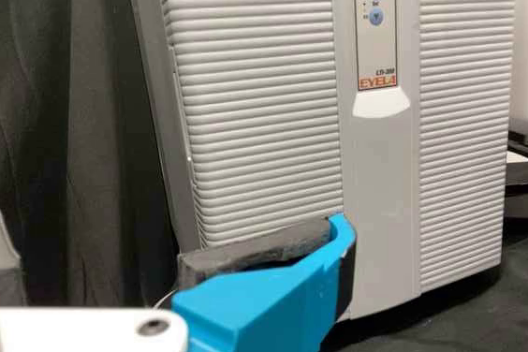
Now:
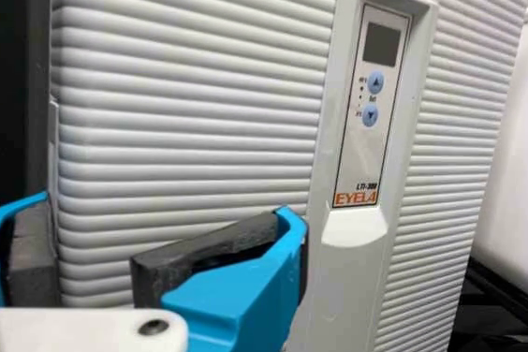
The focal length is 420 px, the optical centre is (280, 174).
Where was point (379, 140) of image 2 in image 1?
[389, 33]
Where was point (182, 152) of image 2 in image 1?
[244, 61]
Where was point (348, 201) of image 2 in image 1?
[371, 85]
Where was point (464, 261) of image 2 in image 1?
[502, 123]
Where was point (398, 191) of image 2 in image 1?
[414, 70]
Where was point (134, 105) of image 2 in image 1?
[211, 37]
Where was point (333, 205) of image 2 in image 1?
[359, 89]
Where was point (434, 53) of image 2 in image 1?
out of view
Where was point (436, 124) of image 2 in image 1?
[440, 12]
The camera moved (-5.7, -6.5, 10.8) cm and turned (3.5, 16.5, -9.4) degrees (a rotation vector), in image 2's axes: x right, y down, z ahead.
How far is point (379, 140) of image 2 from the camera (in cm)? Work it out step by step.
Match in image 1: (389, 33)
Lens distortion: small
With the camera's turn undone = (389, 33) rotated by (-3.5, -16.5, 9.4) degrees = (284, 75)
Disparity in x = 284 - 379 = -95 px
Pixels from centre = 284 - 280 = 4 px
Depth = (focal length * move right - pixels from centre * move ahead) / disparity = (420 * (-5.7) - 4 * 10.8) / (-95) = (-2394 - 43.2) / (-95) = -2437.2 / (-95) = 25.7 cm
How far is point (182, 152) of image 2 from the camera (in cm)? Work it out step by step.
Match in image 1: (244, 61)
Lens distortion: small
With the camera's turn undone = (244, 61) rotated by (-3.5, -16.5, 9.4) degrees = (136, 67)
Disparity in y = 67 - 152 = -85 px
Pixels from centre = 67 - 174 = -107 px
Depth = (focal length * move down - pixels from centre * move ahead) / disparity = (420 * (-6.5) - (-107) * 10.8) / (-85) = (-2730 - (-1155.6)) / (-85) = -1574.4 / (-85) = 18.5 cm
